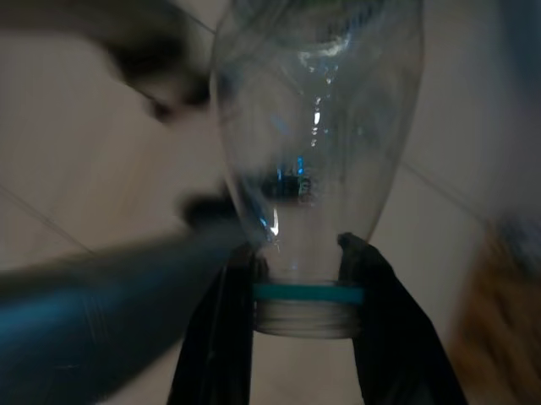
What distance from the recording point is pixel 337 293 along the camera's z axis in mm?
82

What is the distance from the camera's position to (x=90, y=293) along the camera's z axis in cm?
14.3

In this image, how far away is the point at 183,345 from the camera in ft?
0.238

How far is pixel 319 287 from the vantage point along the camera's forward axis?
0.083 meters

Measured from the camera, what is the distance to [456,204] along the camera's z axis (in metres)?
0.681

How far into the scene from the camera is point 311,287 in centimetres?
8.3

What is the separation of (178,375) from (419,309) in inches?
2.12

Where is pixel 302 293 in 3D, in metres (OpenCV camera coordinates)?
(0.007, 0.023, 0.082)

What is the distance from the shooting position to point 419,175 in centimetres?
66.1

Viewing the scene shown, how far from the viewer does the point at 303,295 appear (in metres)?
0.082

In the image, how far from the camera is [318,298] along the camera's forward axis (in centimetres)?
8.2

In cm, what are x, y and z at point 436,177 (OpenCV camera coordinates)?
(32.2, -4.0, 67.1)

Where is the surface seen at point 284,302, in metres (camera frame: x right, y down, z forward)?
(0.003, 0.025, 0.083)
